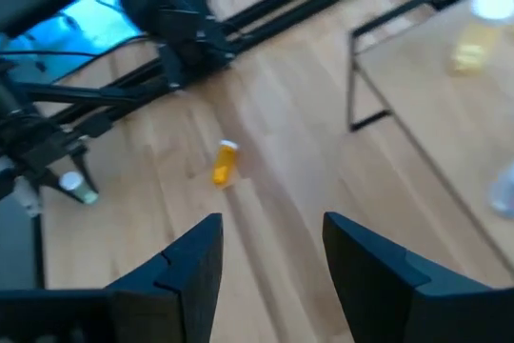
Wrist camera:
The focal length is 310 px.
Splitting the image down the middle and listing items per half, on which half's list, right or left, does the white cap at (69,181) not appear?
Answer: right
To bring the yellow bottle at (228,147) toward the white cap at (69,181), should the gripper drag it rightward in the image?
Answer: no
